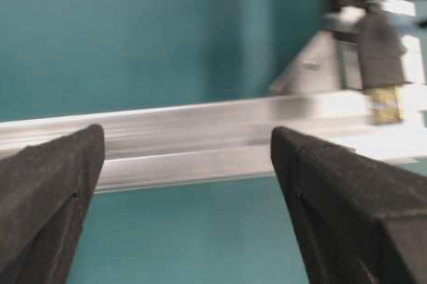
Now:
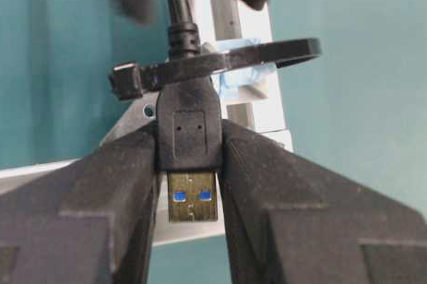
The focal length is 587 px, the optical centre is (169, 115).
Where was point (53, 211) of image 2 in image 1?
on the gripper
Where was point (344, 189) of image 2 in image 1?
on the gripper
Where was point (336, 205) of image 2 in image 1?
on the gripper
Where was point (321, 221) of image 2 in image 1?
on the gripper
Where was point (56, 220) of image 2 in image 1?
on the gripper
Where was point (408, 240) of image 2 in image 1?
on the gripper
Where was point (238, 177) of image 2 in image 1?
on the gripper
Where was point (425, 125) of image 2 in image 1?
out of view
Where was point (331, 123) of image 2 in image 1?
out of view
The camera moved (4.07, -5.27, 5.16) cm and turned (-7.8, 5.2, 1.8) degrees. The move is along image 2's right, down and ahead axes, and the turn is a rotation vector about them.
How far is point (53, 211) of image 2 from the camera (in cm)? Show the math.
In image 1: it moves with the camera, so can't triangulate
Estimated depth ≈ 9.5 cm
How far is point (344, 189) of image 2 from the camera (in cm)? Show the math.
In image 1: it moves with the camera, so can't triangulate
Estimated depth ≈ 10.6 cm
